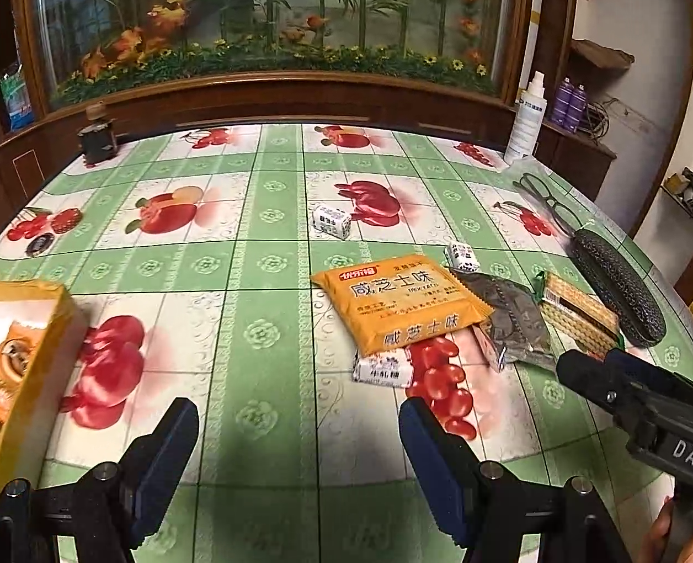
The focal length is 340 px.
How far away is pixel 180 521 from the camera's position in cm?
11.9

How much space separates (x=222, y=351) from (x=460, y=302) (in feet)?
0.506

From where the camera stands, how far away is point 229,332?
8.13 inches

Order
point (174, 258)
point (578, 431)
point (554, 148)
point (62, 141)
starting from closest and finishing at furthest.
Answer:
point (578, 431), point (174, 258), point (62, 141), point (554, 148)

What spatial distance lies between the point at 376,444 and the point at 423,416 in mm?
80

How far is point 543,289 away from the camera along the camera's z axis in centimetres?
25.4

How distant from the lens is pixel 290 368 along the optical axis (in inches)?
7.64

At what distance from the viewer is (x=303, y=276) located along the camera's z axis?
251mm

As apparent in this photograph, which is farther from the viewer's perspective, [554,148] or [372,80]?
[554,148]

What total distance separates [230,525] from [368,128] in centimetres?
53.7

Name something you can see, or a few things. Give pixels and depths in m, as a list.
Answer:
- yellow box [38,303]: 0.165 m
- orange pack [402,297]: 0.211 m

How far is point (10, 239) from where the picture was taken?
0.803 feet

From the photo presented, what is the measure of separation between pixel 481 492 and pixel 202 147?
1.606 ft

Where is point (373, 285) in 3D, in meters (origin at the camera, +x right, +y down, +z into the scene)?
(0.018, 0.002, 0.219)

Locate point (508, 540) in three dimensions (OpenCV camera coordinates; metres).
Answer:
(0.036, 0.051, 0.049)

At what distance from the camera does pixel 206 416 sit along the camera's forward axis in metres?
0.164

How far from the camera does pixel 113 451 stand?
136mm

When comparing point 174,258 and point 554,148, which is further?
point 554,148
